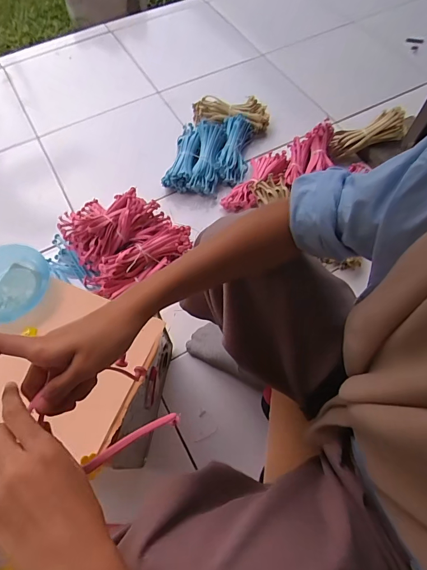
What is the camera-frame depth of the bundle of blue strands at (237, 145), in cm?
97.2
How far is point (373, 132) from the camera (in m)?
0.914
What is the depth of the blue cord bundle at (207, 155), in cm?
94.2
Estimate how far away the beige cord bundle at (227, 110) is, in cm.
102.7
